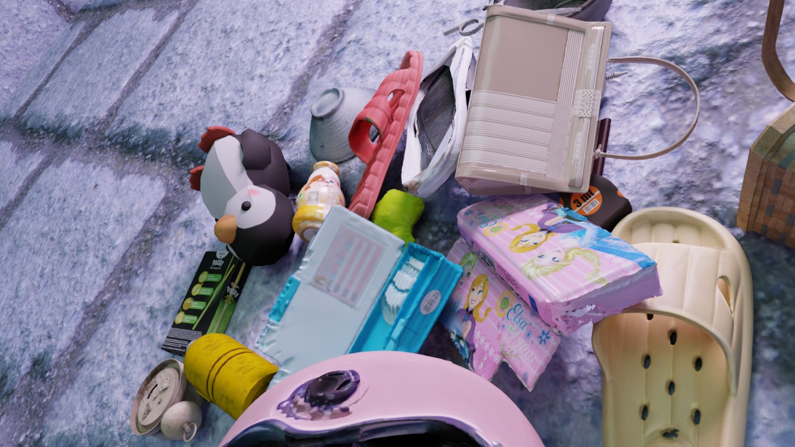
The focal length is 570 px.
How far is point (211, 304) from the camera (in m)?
0.77
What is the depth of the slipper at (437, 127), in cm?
66.2
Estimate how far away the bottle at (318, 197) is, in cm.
72.9
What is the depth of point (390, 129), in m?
0.68
